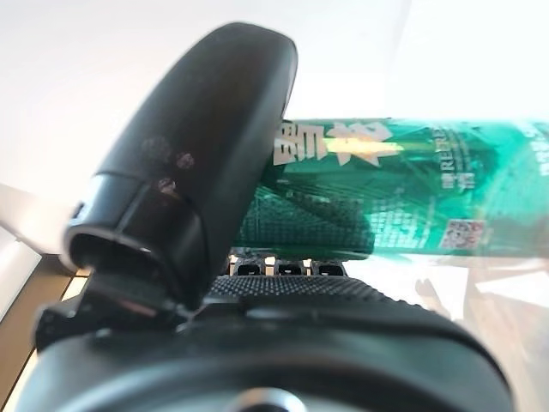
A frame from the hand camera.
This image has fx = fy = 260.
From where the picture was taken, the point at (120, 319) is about 5.1 cm away.
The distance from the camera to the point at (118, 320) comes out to 5.1 cm.
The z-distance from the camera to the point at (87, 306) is 5.2 cm.
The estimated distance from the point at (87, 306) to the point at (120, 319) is 0.7 cm.
